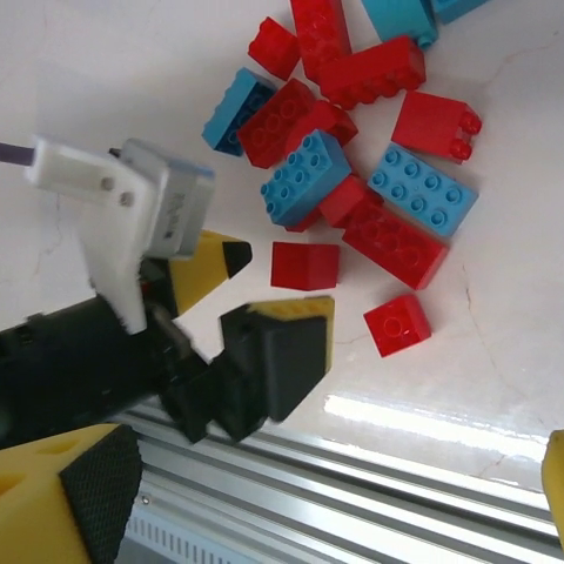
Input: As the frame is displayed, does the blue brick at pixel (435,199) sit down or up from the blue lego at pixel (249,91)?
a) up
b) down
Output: b
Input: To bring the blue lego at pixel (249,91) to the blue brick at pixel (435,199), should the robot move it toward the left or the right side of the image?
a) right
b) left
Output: a
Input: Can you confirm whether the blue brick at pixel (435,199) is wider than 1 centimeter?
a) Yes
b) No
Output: a
